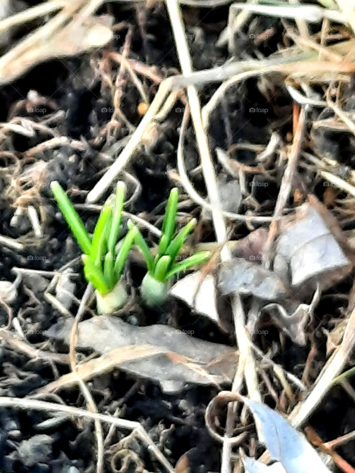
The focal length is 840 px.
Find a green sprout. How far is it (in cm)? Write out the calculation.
Position in the image: (101, 248)
Endpoints: (58, 182), (118, 308)
Apparent span = √((118 - 58)² + (308 - 182)²) = 140 px
Physical span ≈ 3.4 cm
Distance = focal length · physical span / apparent span = 840 · 3.4 / 140 = 20.4 cm
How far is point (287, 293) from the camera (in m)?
0.217
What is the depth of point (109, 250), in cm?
20.7
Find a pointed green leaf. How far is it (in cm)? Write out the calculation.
Position in the image: (71, 217)
Endpoints: (52, 180), (89, 253)
Apparent span = √((89 - 52)² + (253 - 180)²) = 82 px
Physical span ≈ 2.0 cm
Distance = focal length · physical span / apparent span = 840 · 2.0 / 82 = 20.5 cm
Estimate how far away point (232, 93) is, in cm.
24.1
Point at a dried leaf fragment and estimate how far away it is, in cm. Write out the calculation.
Position in the image: (162, 363)
Endpoints: (51, 327), (233, 372)
Apparent span = √((233 - 51)² + (372 - 327)²) = 187 px
Physical span ≈ 4.8 cm
Distance = focal length · physical span / apparent span = 840 · 4.8 / 187 = 21.6 cm
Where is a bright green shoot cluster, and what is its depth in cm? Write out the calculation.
Position in the image: (117, 253)
Endpoints: (52, 191), (202, 262)
Apparent span = √((202 - 52)² + (262 - 191)²) = 166 px
Physical span ≈ 4.1 cm
Distance = focal length · physical span / apparent span = 840 · 4.1 / 166 = 20.7 cm
